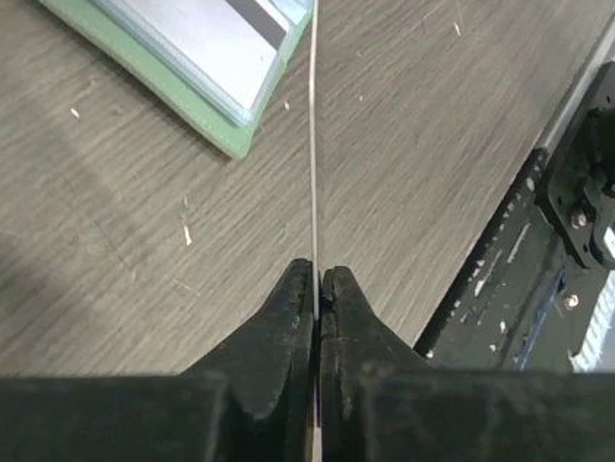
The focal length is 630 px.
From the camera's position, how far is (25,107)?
202mm

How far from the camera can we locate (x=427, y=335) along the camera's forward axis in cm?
31.6

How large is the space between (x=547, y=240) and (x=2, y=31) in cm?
33.3

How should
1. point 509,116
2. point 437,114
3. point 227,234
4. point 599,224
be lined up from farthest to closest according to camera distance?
point 599,224 > point 509,116 > point 437,114 > point 227,234

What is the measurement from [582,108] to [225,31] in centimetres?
32.5

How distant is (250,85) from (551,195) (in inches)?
9.40

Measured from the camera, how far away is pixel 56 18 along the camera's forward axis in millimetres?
213

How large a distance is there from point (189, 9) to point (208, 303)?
11.0 centimetres

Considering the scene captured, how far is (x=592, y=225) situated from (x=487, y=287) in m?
0.124

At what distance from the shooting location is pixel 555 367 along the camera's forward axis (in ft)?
1.256

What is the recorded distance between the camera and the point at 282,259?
261 mm

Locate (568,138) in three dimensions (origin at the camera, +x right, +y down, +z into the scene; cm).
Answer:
(18.5, -6.6, 43.7)

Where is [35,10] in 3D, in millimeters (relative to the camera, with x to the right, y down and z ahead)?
(-90, -73, 208)

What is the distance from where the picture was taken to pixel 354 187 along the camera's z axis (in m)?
0.295

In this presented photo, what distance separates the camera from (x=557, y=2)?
48.3cm

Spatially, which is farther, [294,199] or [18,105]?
[294,199]

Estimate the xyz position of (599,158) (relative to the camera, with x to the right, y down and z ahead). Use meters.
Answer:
(0.207, -0.051, 0.438)

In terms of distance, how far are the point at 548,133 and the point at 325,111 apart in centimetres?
21.7

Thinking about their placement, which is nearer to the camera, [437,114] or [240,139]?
[240,139]

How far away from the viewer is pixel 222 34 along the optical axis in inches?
9.63

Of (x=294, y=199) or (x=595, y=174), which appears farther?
(x=595, y=174)

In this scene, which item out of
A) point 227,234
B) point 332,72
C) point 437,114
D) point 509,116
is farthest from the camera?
point 509,116

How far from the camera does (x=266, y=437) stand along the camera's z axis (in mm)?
46
